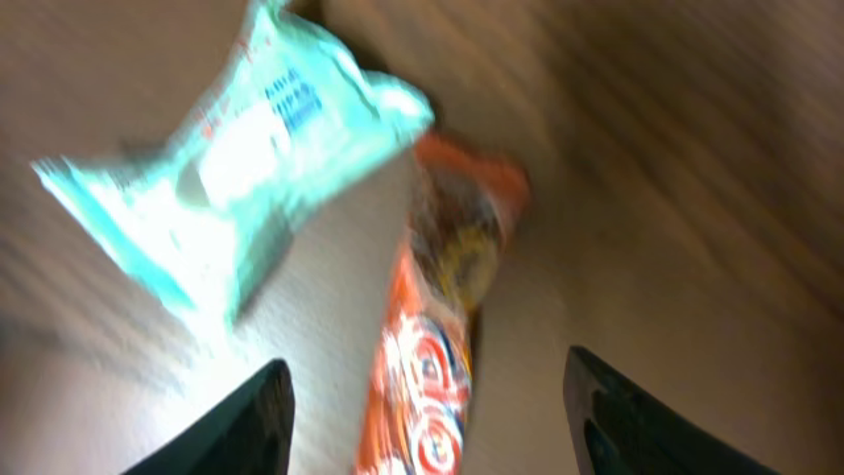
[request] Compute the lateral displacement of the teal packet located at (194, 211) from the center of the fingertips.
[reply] 0.081 metres to the left
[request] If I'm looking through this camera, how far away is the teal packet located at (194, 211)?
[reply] ~0.153 metres
